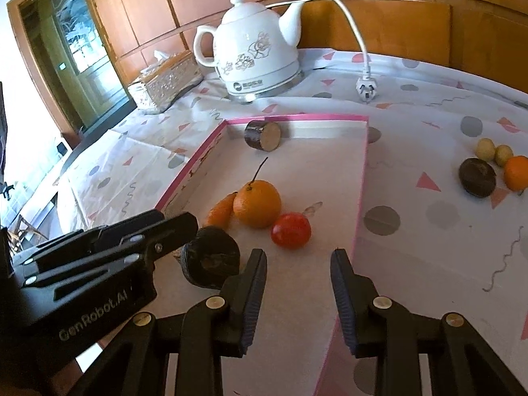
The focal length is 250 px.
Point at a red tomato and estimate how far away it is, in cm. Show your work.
Position in the image: (290, 229)
Edges: (271, 230), (311, 230)
Size in pixels = 311 - 271 = 40 px
Real size ~ 3.0 cm
Depth = focal length * real size / size in pixels = 250 * 3.0 / 40 = 18.8 cm
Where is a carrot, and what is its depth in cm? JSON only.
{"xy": [220, 211], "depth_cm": 21.3}
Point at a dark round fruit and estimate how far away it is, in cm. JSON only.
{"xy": [211, 256], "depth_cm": 16.9}
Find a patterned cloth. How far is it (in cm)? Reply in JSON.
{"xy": [504, 251], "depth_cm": 15.1}
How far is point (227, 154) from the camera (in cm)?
30.1
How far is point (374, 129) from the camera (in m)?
0.28
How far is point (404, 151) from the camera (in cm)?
24.8
